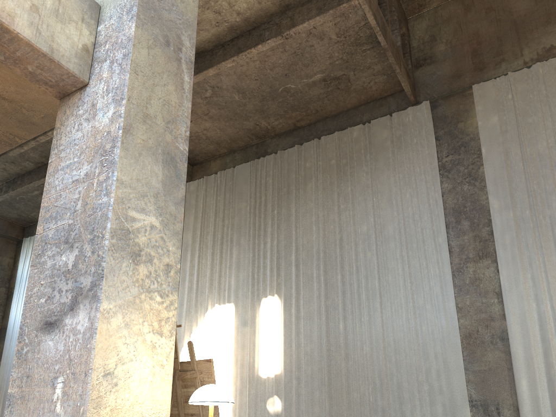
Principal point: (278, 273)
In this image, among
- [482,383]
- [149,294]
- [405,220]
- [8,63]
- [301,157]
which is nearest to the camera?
[149,294]

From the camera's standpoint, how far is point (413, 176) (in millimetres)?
11141

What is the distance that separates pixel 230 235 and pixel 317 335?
4.14 metres

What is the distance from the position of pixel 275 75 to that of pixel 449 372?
7.95 meters

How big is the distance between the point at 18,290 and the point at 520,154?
17.8 metres

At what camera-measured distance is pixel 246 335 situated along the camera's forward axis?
12.4 m

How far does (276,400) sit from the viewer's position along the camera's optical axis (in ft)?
37.2

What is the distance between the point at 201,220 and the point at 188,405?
37.2 feet

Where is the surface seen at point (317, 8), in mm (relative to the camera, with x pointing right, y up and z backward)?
(780, 5241, -9452)

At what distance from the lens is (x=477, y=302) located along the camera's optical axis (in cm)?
980

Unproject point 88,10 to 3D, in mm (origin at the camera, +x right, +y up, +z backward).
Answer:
(-1355, 1883, -3416)

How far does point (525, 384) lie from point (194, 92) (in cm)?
1008

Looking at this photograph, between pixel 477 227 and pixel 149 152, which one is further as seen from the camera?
pixel 477 227

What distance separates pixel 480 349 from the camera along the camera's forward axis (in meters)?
9.52

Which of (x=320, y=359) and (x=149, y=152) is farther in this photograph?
(x=320, y=359)

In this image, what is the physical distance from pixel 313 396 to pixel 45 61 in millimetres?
9211

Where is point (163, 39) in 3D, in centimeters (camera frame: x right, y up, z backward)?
(-83, 170, -347)

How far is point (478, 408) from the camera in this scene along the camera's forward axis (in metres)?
9.24

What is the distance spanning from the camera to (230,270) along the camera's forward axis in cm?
1328

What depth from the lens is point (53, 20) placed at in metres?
3.13

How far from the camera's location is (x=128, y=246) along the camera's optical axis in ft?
9.31

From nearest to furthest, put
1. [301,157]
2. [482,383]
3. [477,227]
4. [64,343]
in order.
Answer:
[64,343] < [482,383] < [477,227] < [301,157]

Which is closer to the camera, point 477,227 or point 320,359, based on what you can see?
point 477,227
